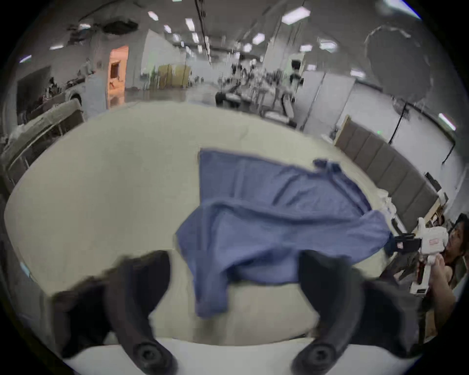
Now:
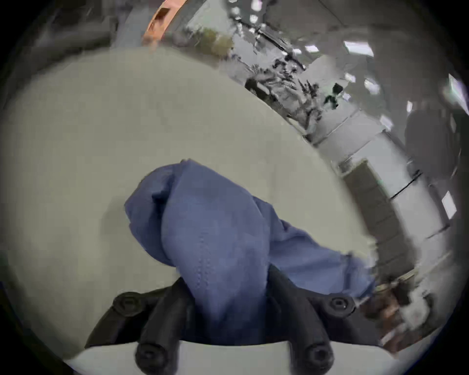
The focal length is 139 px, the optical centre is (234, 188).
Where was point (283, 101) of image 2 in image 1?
[257, 100]
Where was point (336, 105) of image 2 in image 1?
[302, 79]
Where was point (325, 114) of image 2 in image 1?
[297, 93]
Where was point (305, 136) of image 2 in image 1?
[287, 123]
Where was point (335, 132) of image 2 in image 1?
[315, 106]
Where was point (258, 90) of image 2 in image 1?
[230, 101]
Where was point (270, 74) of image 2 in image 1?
[233, 81]
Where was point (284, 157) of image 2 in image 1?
[246, 148]
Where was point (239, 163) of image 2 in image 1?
[194, 167]
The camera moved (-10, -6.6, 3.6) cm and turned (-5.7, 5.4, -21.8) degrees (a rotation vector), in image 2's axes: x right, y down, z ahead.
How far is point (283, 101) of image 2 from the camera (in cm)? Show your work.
Same point in image 1: (257, 100)
Lens distortion: too large to triangulate
Depth by eye ≈ 363.4 cm
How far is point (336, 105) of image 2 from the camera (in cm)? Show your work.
Same point in image 1: (302, 79)
Lens distortion: too large to triangulate
Depth by eye ≈ 174.5 cm
